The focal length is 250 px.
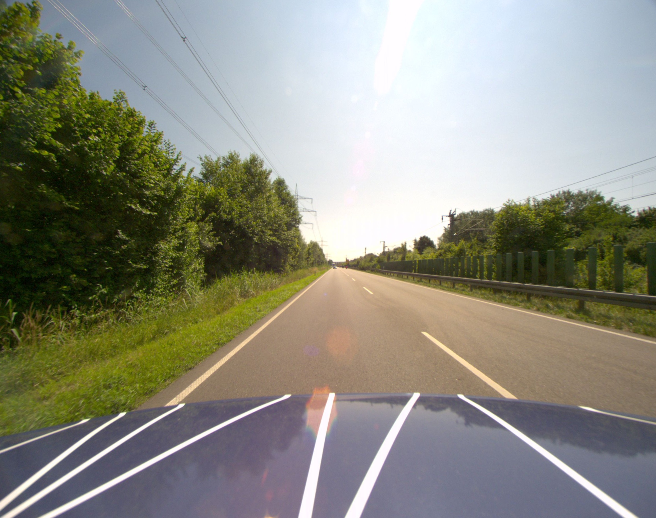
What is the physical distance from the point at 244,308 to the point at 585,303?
11204 mm

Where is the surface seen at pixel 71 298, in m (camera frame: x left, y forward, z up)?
(7.13, 7.06, -1.10)

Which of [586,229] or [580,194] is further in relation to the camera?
[580,194]

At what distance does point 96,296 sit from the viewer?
6868 mm

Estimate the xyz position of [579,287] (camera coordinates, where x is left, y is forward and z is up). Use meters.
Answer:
(-11.30, 11.00, -1.30)

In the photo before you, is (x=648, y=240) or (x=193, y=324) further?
(x=648, y=240)

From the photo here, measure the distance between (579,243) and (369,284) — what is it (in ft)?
113

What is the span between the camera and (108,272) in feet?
26.0

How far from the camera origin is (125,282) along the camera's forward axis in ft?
26.8

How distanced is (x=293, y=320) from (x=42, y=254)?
5.84 metres

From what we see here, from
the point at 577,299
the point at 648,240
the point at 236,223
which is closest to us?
the point at 577,299

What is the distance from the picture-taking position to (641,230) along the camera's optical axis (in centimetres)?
3044

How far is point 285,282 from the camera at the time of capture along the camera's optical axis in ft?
71.3

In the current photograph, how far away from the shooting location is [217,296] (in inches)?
397

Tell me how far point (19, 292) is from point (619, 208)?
69799 millimetres

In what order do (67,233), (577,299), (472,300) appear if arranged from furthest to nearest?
(472,300) → (577,299) → (67,233)

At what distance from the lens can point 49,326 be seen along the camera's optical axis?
5103 mm

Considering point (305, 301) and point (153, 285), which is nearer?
point (153, 285)

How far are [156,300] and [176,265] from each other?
2.19 meters

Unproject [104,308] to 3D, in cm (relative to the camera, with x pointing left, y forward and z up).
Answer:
(644, 728, -144)

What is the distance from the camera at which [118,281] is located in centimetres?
780

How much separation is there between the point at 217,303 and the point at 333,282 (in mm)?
14726

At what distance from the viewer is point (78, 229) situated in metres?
6.61
